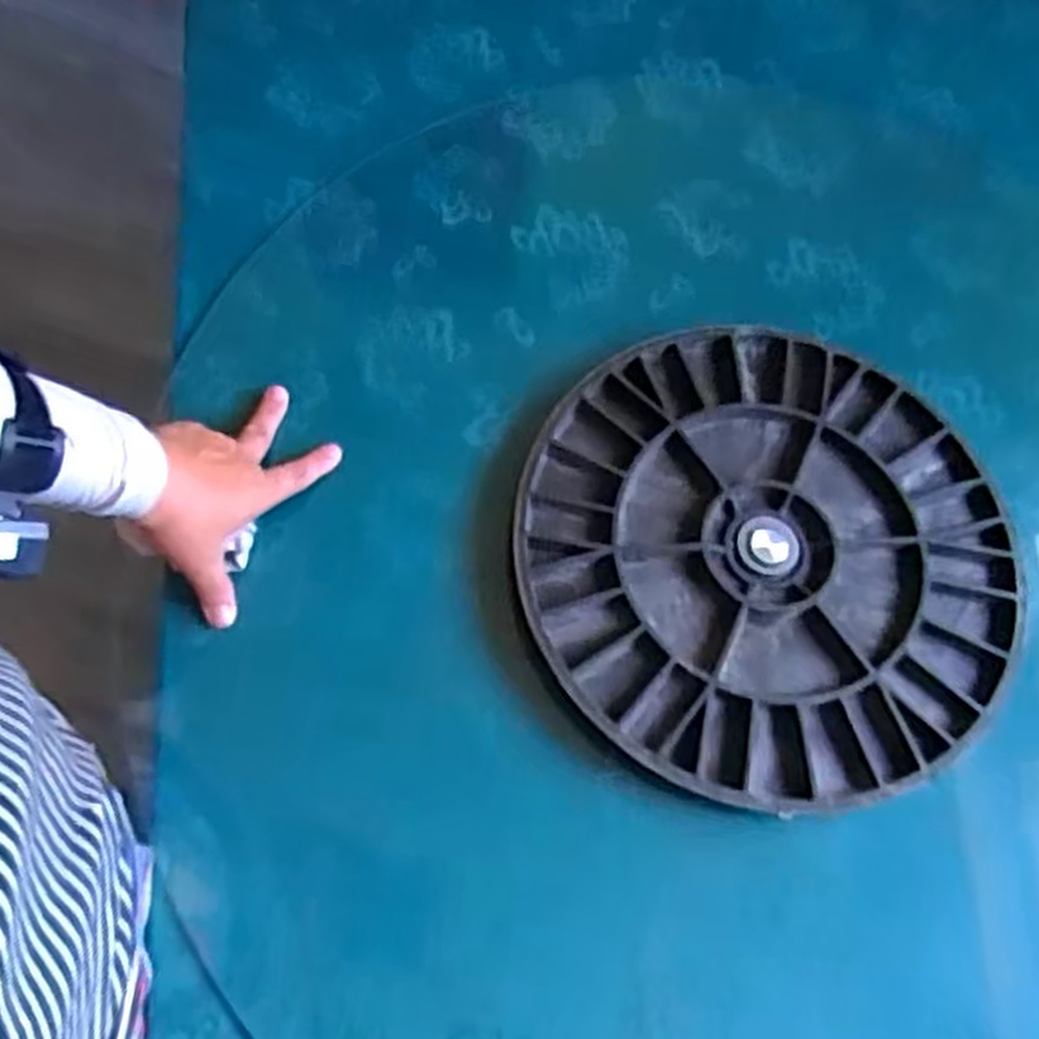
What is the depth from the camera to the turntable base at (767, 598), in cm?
64.6
